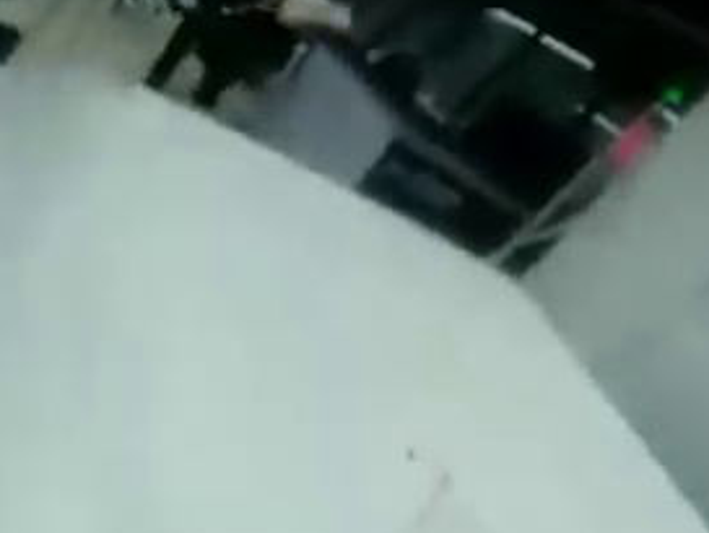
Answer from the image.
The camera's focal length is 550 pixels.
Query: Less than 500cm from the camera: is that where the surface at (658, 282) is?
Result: yes
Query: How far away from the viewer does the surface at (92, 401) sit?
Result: 24.7cm
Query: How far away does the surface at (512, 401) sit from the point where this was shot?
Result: 57.7cm
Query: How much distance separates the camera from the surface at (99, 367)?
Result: 26.7cm
